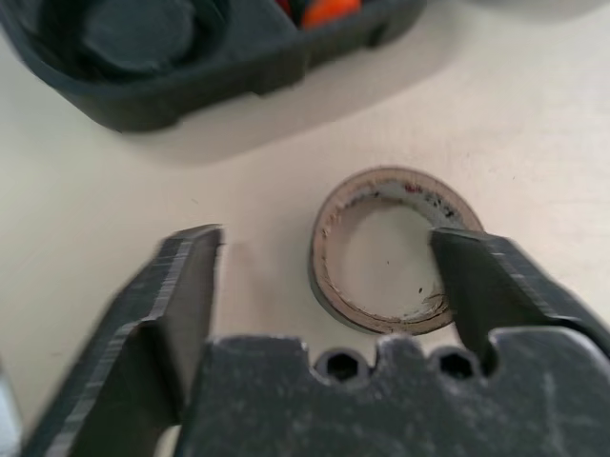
- Need depth of the tape roll near (390, 251) from the camera. Use a full sentence.
- Seen from the camera, the tape roll near (390, 251) lies at a depth of 11.7 cm.
- the depth at the spot at (574, 312)? Use a full sentence.
- The spot at (574, 312) has a depth from the camera of 6.0 cm.
- Depth-wise, the spot at (519, 69) or the spot at (33, 318): which comes first? Use a full sentence.
- Checking the spot at (519, 69) against the spot at (33, 318), the one with less depth is the spot at (33, 318).
- Which of these two is further from the camera: the spot at (204, 145), the spot at (471, 258)? Use a full sentence.
- Checking the spot at (204, 145) against the spot at (471, 258), the farther from the camera turns out to be the spot at (204, 145).
- Please report the distance between the lens and the spot at (274, 62). Use a full sentence.
- The depth of the spot at (274, 62) is 11.2 cm.
- Estimate, in the real 3D scene, the distance from the spot at (471, 258) to the spot at (33, 318). Use a full sentence.
- Going straight from the spot at (471, 258) to the spot at (33, 318) covers 12.3 cm.
